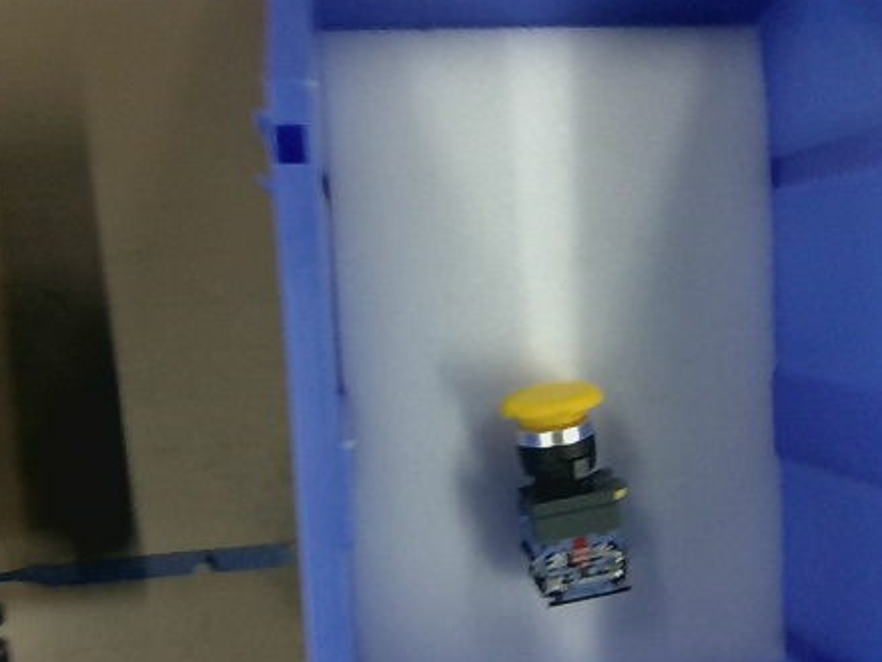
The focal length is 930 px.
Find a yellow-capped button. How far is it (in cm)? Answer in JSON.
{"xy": [546, 408], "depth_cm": 33.6}
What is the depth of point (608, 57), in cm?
36.1
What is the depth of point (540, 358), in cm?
36.5
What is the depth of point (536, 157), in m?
0.361
